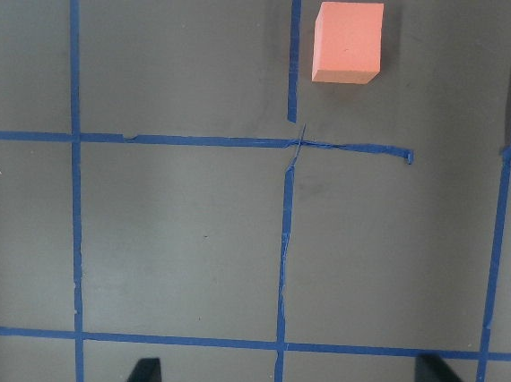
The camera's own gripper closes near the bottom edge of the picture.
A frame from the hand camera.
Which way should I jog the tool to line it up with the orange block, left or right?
Relative to the gripper, the orange block is on the right.
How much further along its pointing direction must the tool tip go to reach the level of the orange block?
In the gripper's forward direction, the gap from the tips to the orange block measures 255 millimetres.
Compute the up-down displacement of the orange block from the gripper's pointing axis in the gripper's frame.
Aligning the fingers with the orange block, as seen in the wrist camera, takes a vertical move of 207 millimetres up.
